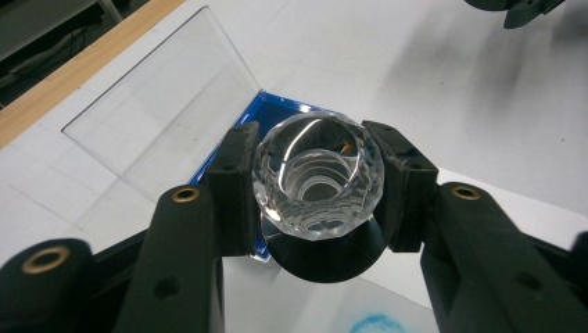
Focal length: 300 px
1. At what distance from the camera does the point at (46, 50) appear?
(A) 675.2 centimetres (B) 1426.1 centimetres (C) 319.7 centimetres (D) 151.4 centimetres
D
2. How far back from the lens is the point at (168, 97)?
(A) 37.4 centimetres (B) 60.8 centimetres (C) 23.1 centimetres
C
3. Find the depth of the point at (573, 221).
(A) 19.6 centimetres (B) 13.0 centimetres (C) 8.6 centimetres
A
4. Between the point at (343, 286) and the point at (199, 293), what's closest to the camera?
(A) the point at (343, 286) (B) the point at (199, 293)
B
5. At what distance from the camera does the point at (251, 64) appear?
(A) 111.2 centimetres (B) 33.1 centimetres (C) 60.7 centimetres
B
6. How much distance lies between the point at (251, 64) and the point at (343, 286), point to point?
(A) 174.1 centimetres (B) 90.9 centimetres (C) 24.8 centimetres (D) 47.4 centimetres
C
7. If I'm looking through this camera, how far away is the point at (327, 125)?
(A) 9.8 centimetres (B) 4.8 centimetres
A
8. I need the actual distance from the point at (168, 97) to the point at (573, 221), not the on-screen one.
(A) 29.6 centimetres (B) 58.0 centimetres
A
